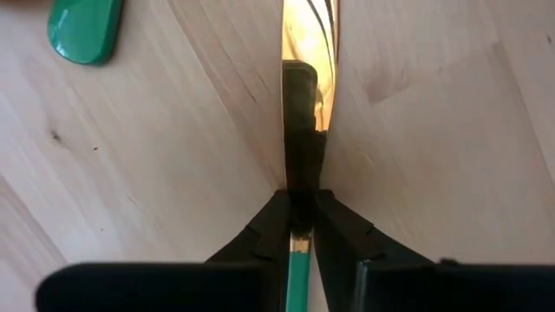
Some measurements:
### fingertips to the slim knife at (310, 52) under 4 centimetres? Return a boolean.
false

